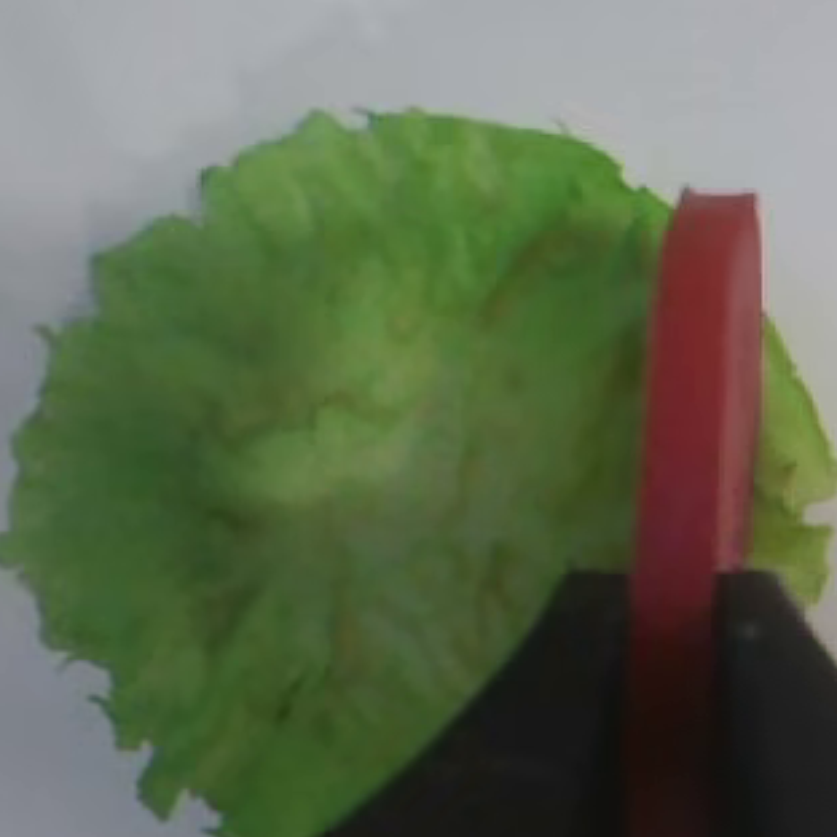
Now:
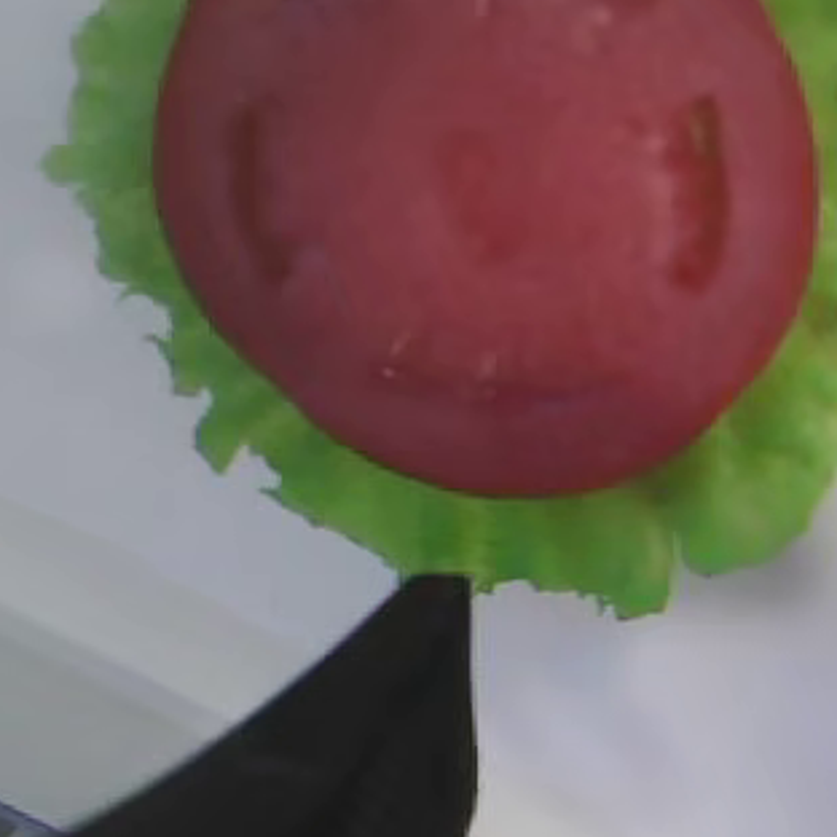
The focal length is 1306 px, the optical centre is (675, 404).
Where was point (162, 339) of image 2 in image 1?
[103, 698]
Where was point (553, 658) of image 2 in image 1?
out of view
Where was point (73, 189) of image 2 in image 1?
[15, 570]
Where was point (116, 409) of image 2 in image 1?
[59, 763]
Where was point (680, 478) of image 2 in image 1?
hidden
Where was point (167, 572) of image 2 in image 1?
out of view
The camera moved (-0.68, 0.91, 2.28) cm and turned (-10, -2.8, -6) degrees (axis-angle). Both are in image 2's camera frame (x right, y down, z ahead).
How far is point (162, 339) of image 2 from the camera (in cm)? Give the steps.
Same point in image 1: (103, 698)
Lens distortion: small
With the camera's turn undone = (103, 698) rotated by (10, 2.8, 6) degrees = (173, 407)
Shift in y = 407 − 339 = 68 px
Pixels from centre = 407 − 404 = 3 px
Depth = (focal length × move down − pixels from centre × move ahead) ÷ shift = (1306 × 0.91 − 3 × 2.28) ÷ 68 = (1188.46 − 6.84) ÷ 68 = 1181.62 ÷ 68 = 17.4 cm
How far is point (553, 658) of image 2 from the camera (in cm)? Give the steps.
Same point in image 1: out of view, so can't triangulate
Estimated depth ≈ 21.1 cm
